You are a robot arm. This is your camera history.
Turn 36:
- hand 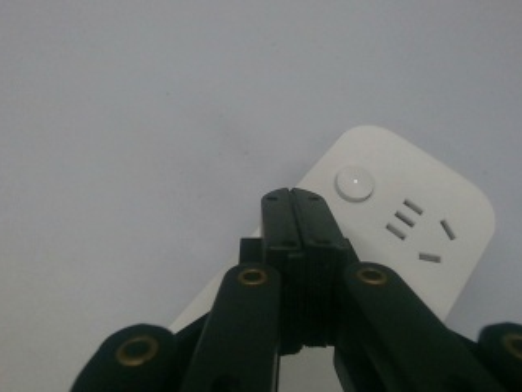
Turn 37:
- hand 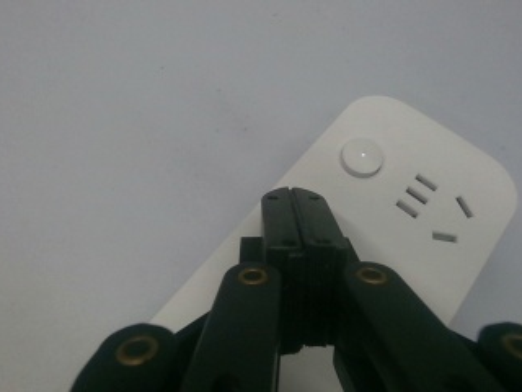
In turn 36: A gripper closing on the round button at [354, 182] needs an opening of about 0.015m.
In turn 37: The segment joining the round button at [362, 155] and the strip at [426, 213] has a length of 0.027m.
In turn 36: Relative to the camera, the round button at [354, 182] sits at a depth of 0.131m.
